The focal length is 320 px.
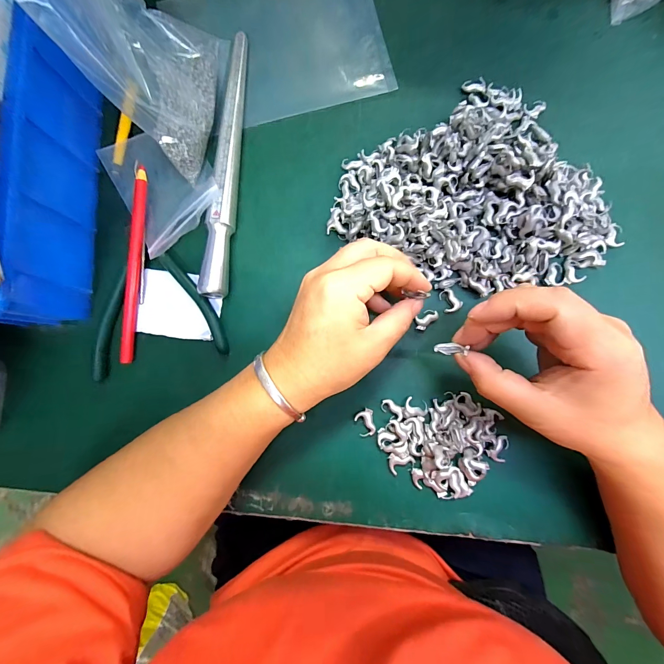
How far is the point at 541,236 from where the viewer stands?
0.249m

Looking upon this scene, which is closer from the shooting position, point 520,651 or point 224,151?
point 520,651

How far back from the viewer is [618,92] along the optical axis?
28.0 cm

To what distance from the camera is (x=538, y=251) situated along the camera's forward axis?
255mm

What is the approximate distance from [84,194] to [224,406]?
232mm

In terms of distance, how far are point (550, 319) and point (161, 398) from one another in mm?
291

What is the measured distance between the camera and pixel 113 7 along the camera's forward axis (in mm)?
254

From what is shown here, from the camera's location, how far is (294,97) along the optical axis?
0.296 m

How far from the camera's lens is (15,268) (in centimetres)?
21.0

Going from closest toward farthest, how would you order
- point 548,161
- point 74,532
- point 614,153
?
point 74,532, point 548,161, point 614,153

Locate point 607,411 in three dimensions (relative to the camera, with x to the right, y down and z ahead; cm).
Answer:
(13.9, 4.0, 16.3)

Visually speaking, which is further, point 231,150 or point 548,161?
point 231,150

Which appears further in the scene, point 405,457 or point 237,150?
point 237,150

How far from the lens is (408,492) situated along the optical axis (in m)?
0.252

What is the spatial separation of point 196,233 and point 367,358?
0.641 ft

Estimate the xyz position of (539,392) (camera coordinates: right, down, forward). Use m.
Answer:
(0.114, 0.033, 0.177)

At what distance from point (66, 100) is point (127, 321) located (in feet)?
0.593

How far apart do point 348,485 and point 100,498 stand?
0.543ft

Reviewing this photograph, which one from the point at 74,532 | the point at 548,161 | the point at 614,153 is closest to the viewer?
the point at 74,532

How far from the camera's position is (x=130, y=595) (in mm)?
189

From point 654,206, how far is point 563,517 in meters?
0.260

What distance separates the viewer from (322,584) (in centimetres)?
22.9

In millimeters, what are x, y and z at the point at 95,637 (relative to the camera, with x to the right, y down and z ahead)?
(-113, 146, 154)
